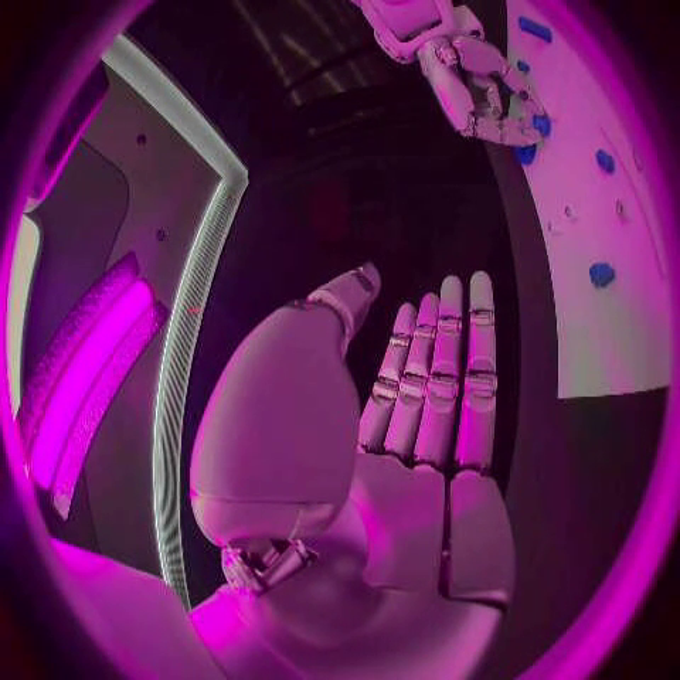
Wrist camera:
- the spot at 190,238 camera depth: 39.6in
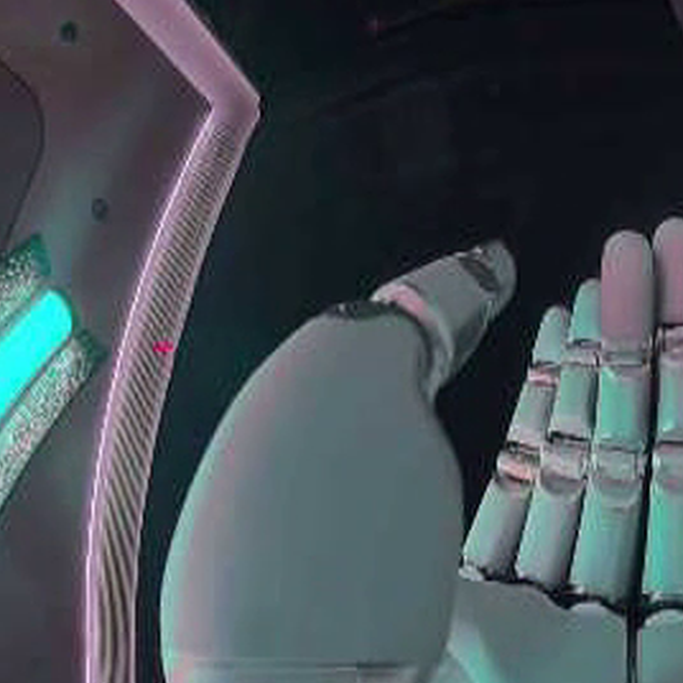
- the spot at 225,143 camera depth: 55.3in
